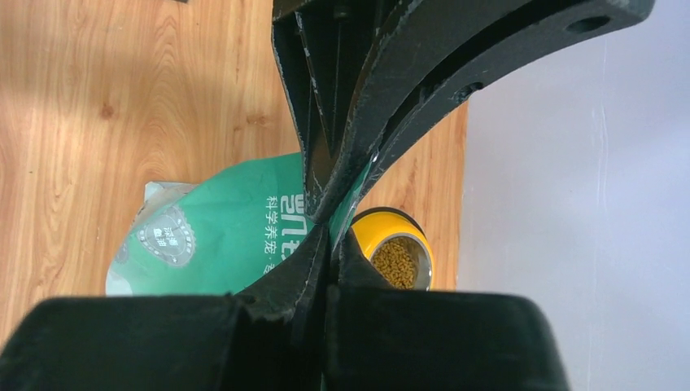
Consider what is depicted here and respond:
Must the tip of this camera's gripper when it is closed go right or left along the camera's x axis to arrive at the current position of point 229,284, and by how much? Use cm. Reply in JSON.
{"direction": "left", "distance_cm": 5.1}

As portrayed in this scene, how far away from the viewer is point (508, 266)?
0.595m

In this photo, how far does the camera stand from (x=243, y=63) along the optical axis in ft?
1.491

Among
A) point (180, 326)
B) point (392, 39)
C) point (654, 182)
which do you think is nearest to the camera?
point (180, 326)

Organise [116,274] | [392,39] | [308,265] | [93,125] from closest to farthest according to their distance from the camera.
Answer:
[392,39] → [308,265] → [116,274] → [93,125]

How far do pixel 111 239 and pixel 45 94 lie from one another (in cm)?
16.1

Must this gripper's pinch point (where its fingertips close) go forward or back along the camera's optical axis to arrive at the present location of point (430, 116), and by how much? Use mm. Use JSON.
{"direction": "back", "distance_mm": 44}

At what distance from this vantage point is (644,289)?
0.439 meters

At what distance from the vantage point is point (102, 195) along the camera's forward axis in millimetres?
376

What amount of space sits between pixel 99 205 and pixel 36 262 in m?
0.077

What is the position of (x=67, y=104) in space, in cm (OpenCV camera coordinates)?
(-28.4, -9.2, 35.8)

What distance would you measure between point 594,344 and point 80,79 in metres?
0.717

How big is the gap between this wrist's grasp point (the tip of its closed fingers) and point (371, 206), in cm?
42.2

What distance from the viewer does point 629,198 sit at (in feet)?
1.510

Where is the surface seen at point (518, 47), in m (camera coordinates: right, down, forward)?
(0.040, -0.033, 0.078)

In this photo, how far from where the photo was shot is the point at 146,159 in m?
0.398

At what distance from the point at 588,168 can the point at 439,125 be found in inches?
9.70

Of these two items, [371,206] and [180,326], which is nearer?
[180,326]

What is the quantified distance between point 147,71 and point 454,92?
408 millimetres

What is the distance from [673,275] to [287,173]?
0.509m

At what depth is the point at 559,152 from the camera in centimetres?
53.8

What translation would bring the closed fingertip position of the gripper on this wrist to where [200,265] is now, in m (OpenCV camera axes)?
(-0.069, 0.020, 0.036)

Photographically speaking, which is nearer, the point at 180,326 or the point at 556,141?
the point at 180,326

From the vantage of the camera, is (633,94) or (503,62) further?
(633,94)

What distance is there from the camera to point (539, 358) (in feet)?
0.101

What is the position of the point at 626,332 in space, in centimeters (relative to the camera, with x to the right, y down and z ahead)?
(37.2, 18.1, 45.1)

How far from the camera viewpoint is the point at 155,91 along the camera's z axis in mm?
401
